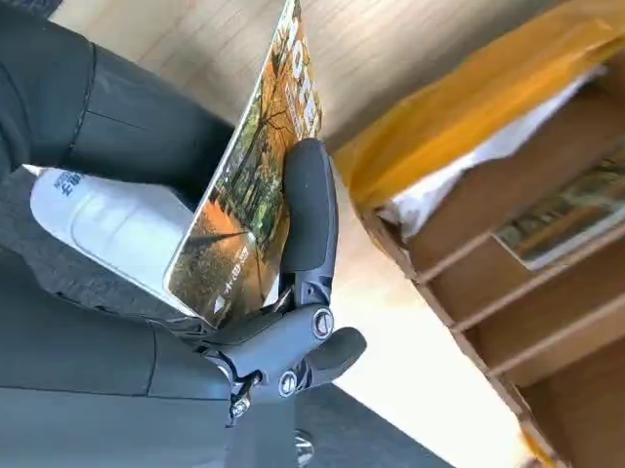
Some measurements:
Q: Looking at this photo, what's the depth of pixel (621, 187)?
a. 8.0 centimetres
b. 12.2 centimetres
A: b. 12.2 centimetres
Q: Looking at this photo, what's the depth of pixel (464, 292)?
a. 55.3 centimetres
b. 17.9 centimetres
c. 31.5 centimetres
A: b. 17.9 centimetres
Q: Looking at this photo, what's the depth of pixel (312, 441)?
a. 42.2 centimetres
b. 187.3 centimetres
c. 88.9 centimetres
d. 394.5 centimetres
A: b. 187.3 centimetres
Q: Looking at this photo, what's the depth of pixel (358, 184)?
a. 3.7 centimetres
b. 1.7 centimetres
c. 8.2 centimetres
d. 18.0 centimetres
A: d. 18.0 centimetres
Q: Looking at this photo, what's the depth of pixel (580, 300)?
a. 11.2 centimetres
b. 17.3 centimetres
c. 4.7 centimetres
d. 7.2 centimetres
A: b. 17.3 centimetres
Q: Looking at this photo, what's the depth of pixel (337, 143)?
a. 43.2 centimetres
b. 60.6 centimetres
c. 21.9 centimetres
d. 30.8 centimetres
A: c. 21.9 centimetres
